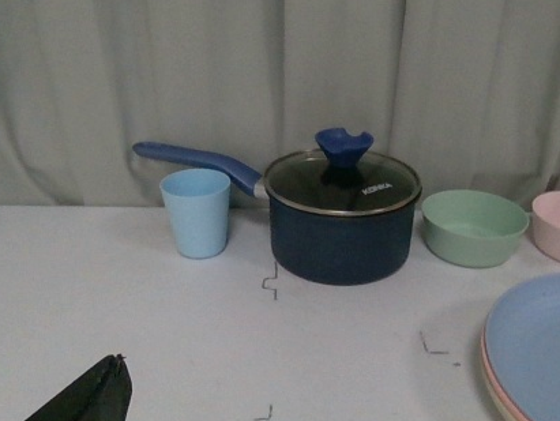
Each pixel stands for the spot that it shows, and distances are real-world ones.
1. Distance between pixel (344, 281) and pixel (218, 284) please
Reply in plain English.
Roughly 5.2 inches in a straight line.
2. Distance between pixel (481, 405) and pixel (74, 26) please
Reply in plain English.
Roughly 21.3 inches in a straight line.
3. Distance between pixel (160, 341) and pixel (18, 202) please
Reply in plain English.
Roughly 14.1 inches in a straight line.
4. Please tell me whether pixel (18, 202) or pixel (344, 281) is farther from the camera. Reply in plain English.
I think pixel (18, 202).
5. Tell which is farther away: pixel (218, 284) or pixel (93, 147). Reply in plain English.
The more distant is pixel (93, 147).
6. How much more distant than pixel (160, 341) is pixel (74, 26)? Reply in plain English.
Depth difference is 3.7 inches.
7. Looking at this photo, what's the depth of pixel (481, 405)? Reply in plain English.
That's 16.5 inches.
